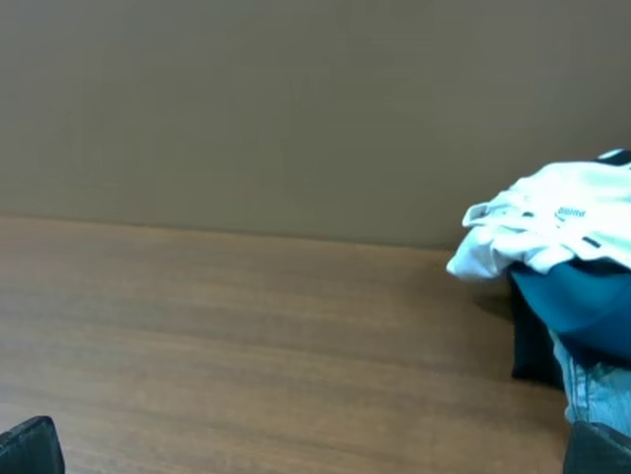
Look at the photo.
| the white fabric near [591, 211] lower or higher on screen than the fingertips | higher |
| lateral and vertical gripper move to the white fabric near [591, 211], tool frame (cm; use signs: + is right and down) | 20, 6 |
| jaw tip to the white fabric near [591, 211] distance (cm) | 37 |
